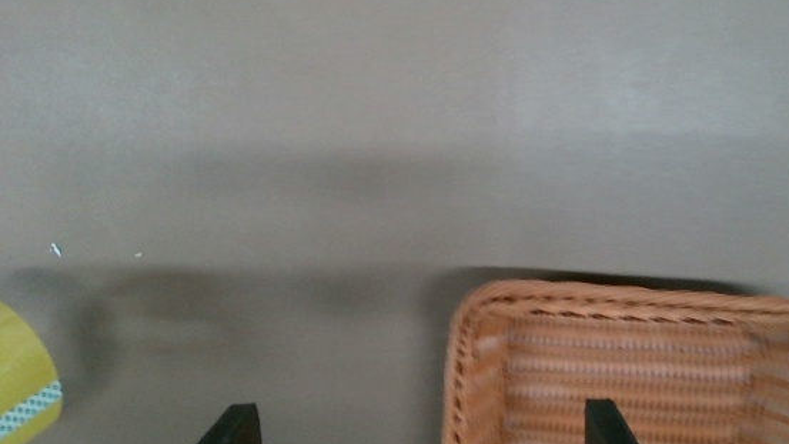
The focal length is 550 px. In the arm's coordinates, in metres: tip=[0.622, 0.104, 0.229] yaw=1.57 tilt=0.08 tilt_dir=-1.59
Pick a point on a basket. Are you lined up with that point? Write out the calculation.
Basket: pixel (651, 407)
Spot straight below the gripper: (466, 259)
Gap right in the image ≈ 0.130 m
Gap up in the image ≈ -0.108 m
Image right, in the arm's axes = (cos(yaw), sin(yaw)) = (cos(1.57), sin(1.57)) = (0.001, 1.000)
Image up, in the arm's axes = (-sin(yaw), cos(yaw)) = (-1.000, 0.001)
Move = gap right · image right + gap up · image up = 0.130 · (0.001, 1.000) + (-0.108) · (-1.000, 0.001) = (0.108, 0.130) m
Goal = tip + move = (0.622, 0.104) + (0.108, 0.130) = (0.730, 0.234) m
Distance to move = √(0.108² + 0.130²) = 0.169 m
Lined up (within 0.02 m)? 0.169 ≥ 0.02, so no
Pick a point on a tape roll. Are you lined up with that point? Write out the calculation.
Tape roll: pixel (23, 394)
Spot straight below the gripper: (466, 259)
Gap right in the image ≈ -0.230 m
Gap up in the image ≈ -0.048 m
Image right, in the arm's axes = (cos(yaw), sin(yaw)) = (cos(1.57), sin(1.57)) = (0.001, 1.000)
Image up, in the arm's axes = (-sin(yaw), cos(yaw)) = (-1.000, 0.001)
Move = gap right · image right + gap up · image up = -0.230 · (0.001, 1.000) + (-0.048) · (-1.000, 0.001) = (0.048, -0.230) m
Goal = tip + move = (0.622, 0.104) + (0.048, -0.230) = (0.670, -0.126) m
Distance to move = √(0.048² + (-0.230)²) = 0.235 m
Lined up (within 0.02 m)? 0.235 ≥ 0.02, so no
